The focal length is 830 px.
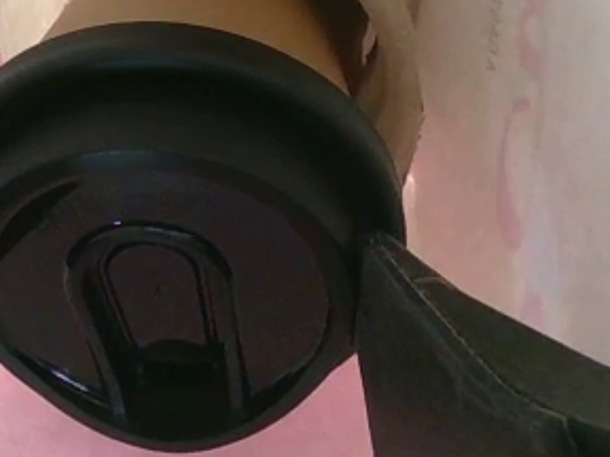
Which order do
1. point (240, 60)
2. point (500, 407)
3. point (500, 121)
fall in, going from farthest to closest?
1. point (500, 121)
2. point (240, 60)
3. point (500, 407)

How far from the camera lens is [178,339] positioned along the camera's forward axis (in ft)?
0.496

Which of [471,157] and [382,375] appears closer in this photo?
[382,375]

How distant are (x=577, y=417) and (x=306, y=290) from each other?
7.4 cm

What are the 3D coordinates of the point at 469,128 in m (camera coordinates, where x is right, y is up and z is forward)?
(0.046, 0.029, 0.240)

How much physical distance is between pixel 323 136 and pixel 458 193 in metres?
0.123

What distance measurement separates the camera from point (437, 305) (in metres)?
0.110

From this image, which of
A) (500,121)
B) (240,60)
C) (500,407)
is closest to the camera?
(500,407)

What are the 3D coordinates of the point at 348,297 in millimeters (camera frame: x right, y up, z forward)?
(7, -11, 144)

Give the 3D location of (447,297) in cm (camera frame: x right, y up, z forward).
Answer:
(1.8, -0.9, 11.4)

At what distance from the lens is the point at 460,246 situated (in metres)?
0.267

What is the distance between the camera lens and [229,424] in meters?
0.156

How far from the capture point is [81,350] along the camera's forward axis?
14.9cm

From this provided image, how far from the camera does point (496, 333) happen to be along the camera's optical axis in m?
0.101

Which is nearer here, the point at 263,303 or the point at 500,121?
the point at 263,303

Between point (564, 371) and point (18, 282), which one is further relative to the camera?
point (18, 282)

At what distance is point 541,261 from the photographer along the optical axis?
0.256 m

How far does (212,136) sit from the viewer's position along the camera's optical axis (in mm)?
129

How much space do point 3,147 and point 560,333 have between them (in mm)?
190

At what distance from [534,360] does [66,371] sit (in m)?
0.090

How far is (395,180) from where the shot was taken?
148 millimetres
